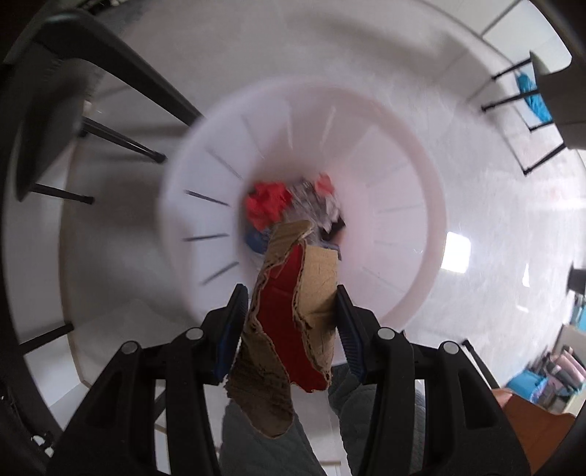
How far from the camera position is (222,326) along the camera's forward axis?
8.2 cm

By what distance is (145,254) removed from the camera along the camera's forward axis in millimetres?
704

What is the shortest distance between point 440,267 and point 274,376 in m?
0.168

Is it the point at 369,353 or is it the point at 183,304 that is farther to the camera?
the point at 183,304

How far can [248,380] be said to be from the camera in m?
0.087

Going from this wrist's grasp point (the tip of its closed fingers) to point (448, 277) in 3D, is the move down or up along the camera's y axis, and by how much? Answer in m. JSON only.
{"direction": "down", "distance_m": 0.120}

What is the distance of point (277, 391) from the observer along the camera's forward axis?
8.3cm

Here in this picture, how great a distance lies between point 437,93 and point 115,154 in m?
1.381

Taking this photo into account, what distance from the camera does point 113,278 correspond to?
27.92 inches

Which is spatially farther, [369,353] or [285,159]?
[285,159]

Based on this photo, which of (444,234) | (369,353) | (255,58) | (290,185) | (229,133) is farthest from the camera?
(255,58)

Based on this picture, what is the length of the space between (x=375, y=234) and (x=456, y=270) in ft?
2.275

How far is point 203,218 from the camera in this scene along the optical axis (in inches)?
9.30

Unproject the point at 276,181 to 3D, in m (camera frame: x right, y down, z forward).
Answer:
(-0.020, -0.091, 0.356)

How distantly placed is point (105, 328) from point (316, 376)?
1124mm

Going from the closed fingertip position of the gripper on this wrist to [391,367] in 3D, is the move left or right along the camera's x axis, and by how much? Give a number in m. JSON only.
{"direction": "right", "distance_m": 0.032}

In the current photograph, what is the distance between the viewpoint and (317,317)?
0.101 meters

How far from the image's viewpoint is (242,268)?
0.300 meters

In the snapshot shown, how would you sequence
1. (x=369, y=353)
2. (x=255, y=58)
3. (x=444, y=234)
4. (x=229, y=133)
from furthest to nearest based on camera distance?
1. (x=255, y=58)
2. (x=229, y=133)
3. (x=444, y=234)
4. (x=369, y=353)

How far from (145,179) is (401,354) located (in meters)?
0.878

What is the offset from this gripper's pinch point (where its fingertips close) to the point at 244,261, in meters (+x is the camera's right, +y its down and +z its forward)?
(-0.063, -0.001, 0.185)

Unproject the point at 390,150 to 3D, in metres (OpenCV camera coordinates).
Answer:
(0.100, -0.086, 0.194)

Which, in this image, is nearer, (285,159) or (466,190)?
(285,159)

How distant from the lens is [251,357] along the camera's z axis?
9.1 cm

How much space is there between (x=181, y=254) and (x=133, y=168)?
2.464 ft

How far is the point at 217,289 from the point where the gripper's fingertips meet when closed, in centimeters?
11.9

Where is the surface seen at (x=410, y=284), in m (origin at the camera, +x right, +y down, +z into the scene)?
(0.119, 0.046, 0.196)
